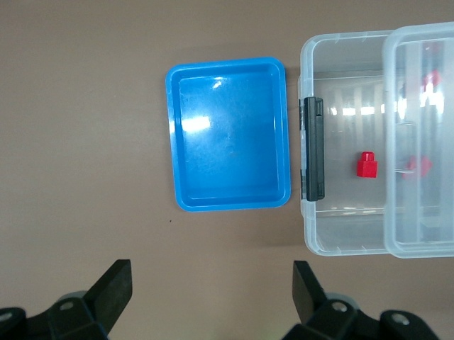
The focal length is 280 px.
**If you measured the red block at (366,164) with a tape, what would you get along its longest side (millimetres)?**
about 59 millimetres

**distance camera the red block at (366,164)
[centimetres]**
about 60.3 centimetres

